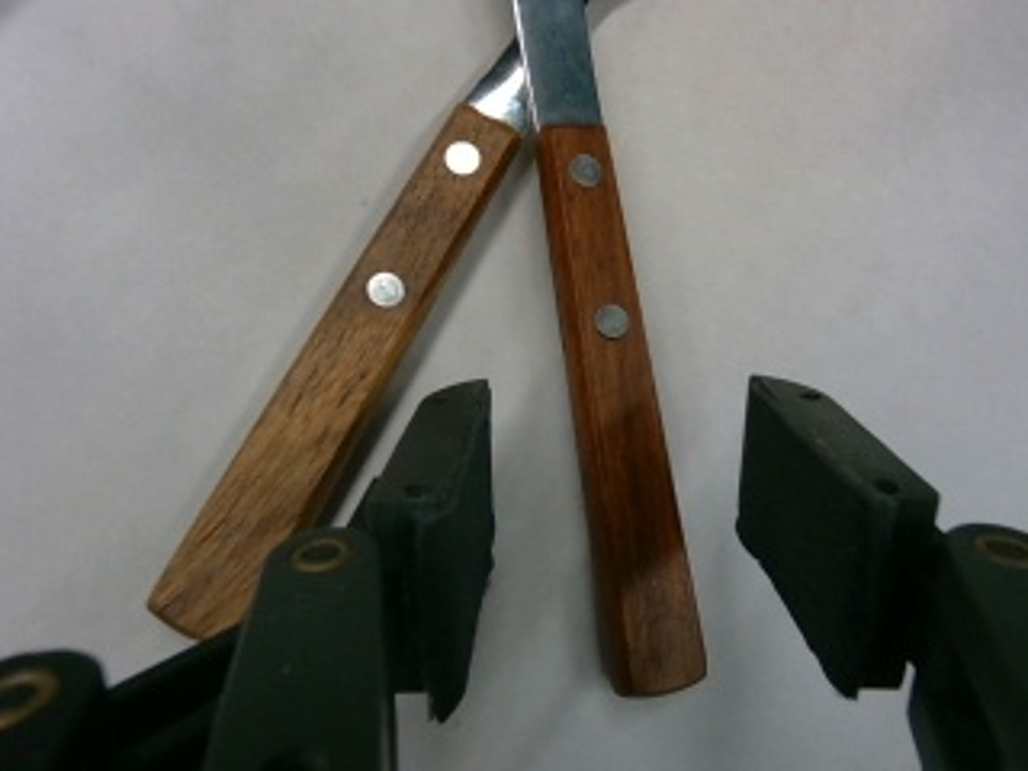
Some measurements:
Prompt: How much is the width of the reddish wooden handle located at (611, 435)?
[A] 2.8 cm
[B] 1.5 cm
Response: [B] 1.5 cm

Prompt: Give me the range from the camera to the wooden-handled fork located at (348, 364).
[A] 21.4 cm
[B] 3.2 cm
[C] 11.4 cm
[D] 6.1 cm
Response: [C] 11.4 cm

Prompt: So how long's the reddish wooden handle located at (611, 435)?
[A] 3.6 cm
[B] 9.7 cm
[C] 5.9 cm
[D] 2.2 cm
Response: [B] 9.7 cm

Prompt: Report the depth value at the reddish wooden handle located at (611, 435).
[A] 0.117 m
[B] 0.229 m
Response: [A] 0.117 m

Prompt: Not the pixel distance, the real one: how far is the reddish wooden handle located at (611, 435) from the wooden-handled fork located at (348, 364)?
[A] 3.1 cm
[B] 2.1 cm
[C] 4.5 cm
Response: [C] 4.5 cm

